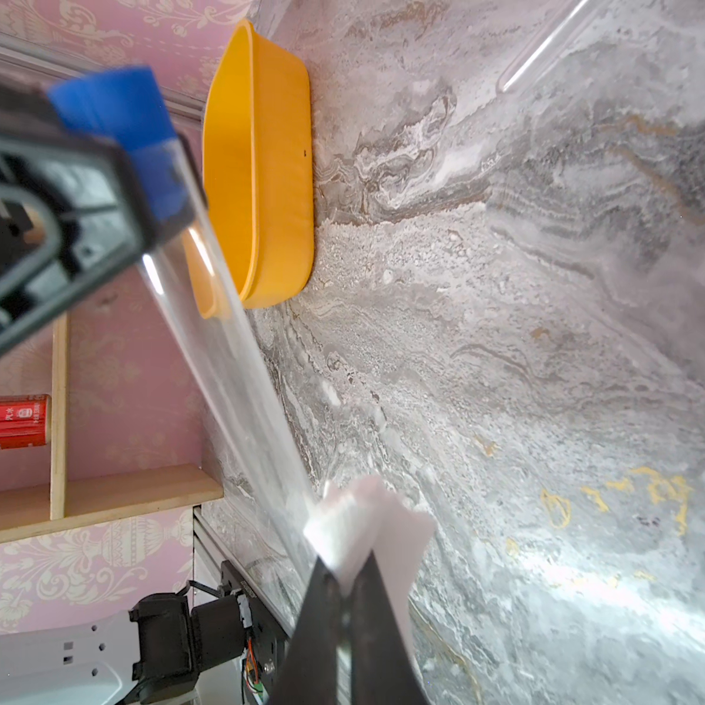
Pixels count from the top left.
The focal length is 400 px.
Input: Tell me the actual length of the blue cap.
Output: 0.014 meters.
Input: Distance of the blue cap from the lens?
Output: 0.058 meters.
